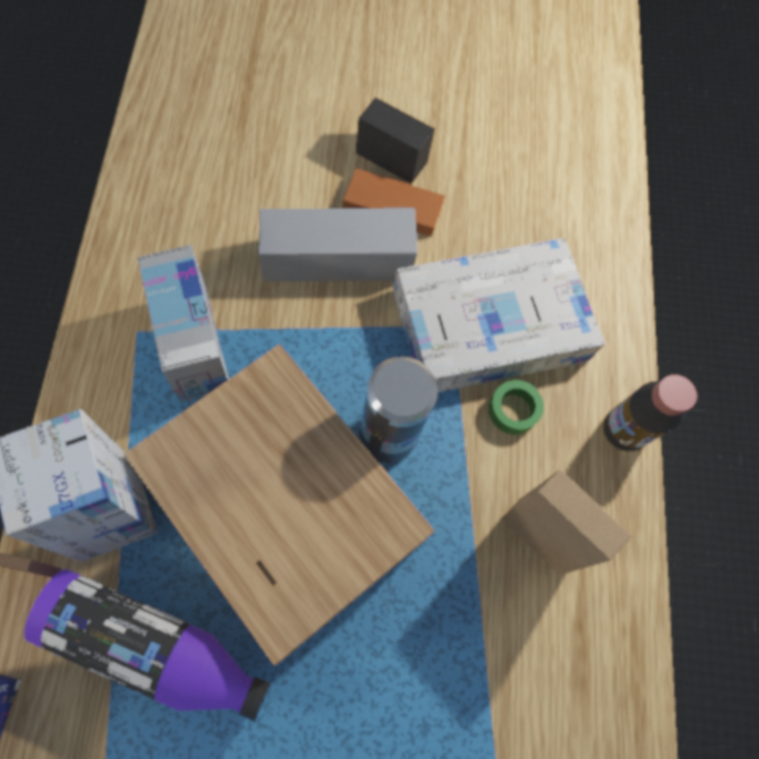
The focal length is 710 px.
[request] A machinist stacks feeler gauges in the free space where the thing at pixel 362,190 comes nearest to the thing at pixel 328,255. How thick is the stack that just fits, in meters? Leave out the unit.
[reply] 0.01
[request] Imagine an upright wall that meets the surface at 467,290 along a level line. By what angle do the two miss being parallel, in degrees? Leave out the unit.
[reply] 90
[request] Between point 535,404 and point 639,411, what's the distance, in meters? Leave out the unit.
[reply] 0.09
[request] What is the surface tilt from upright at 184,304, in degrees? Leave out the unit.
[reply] 90
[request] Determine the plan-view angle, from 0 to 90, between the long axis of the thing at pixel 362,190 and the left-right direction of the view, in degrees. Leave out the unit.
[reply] 18
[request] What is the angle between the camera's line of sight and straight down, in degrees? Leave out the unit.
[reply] 21
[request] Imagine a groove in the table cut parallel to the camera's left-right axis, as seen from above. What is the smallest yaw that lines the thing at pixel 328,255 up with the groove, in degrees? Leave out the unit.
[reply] 2
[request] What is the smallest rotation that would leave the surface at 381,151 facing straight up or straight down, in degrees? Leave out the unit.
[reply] 90
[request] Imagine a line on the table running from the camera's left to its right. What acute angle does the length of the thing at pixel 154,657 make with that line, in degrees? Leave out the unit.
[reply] 21
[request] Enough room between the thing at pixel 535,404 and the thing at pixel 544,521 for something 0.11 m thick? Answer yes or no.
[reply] no
